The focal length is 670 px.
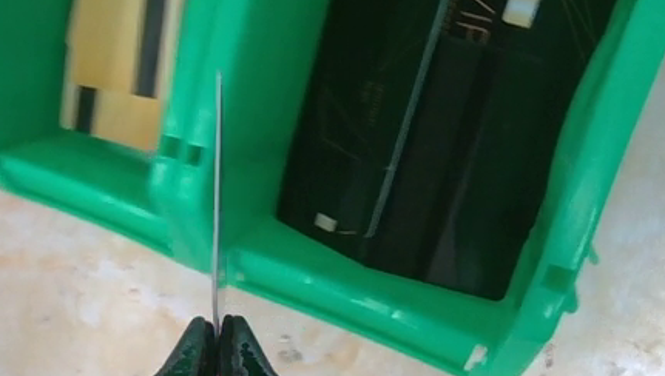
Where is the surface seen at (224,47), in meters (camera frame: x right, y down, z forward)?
(-0.033, -0.042, 0.202)

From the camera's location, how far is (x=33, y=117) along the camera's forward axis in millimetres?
293

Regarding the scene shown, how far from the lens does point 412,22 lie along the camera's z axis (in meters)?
0.239

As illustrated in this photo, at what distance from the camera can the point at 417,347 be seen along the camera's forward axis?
0.235 metres

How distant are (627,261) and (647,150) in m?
0.040

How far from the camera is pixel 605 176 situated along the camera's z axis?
0.589 ft

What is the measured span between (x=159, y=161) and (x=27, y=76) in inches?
4.32

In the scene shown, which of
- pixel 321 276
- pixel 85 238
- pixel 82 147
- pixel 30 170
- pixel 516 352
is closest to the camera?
pixel 516 352

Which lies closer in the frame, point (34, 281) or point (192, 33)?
point (192, 33)

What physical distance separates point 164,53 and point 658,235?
202 millimetres

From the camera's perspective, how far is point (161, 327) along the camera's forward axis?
31.5 cm

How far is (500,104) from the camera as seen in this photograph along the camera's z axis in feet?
0.784

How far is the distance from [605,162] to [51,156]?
0.220 meters

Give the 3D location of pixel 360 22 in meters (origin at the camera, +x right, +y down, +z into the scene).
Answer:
(0.009, -0.059, 0.249)

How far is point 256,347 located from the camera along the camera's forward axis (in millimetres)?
119

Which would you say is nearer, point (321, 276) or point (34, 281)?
point (321, 276)

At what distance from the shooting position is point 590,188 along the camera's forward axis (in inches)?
7.10

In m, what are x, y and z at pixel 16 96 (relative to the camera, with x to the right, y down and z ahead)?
(-0.138, -0.041, 0.279)

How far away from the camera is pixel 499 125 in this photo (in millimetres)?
241

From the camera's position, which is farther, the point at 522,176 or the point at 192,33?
the point at 522,176

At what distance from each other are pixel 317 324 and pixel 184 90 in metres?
0.128

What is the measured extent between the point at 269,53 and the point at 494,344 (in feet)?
0.394

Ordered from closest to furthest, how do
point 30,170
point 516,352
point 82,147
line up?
point 516,352
point 30,170
point 82,147
